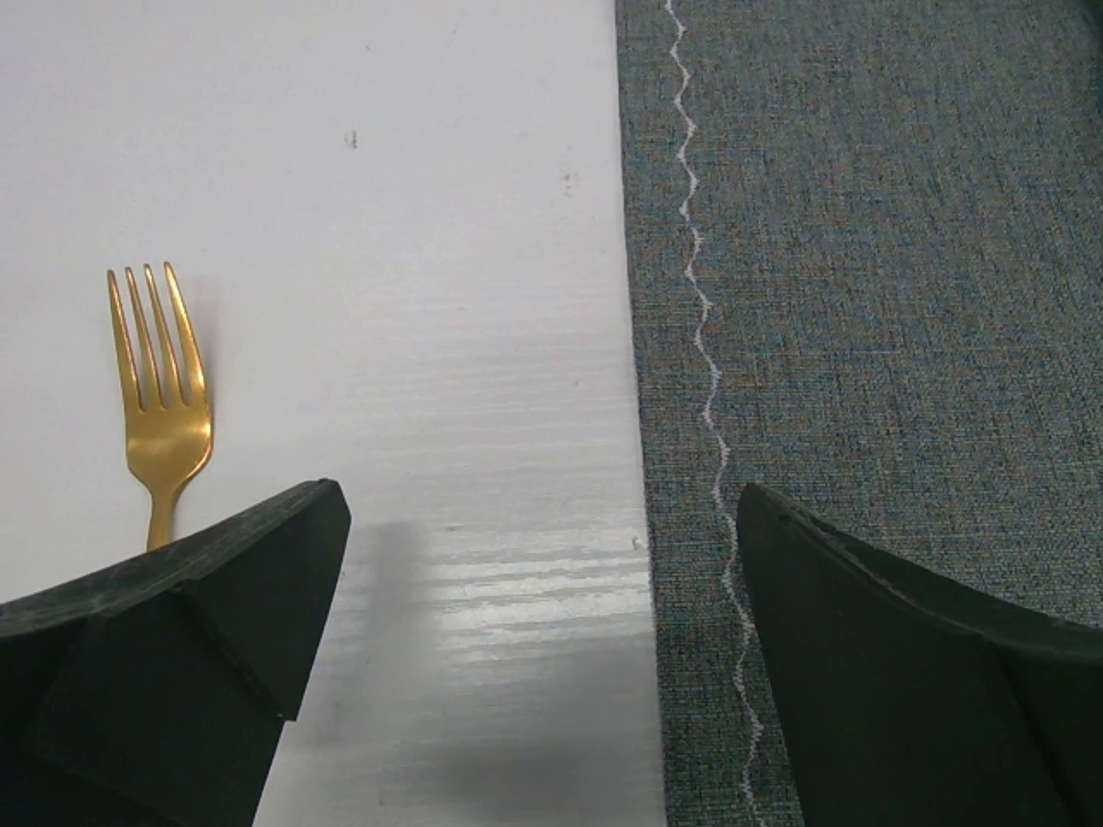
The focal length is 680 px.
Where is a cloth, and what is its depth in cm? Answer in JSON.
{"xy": [864, 180], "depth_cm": 21.8}
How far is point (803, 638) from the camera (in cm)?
11.0
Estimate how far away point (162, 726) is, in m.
0.085
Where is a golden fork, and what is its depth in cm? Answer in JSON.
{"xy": [169, 426], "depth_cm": 19.6}
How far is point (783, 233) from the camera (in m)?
0.212
